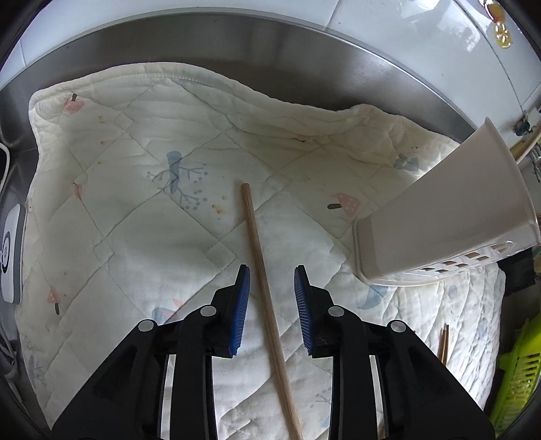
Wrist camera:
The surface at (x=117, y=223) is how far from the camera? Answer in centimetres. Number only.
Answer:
12.5
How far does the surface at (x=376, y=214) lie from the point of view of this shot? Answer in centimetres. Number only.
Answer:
15.1
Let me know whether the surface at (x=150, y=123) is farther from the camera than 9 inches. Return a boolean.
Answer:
False
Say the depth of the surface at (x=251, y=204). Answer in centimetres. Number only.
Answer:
15.7
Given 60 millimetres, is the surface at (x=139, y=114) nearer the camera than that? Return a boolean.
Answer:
False
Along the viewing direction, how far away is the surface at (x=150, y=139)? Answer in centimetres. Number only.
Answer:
15.1
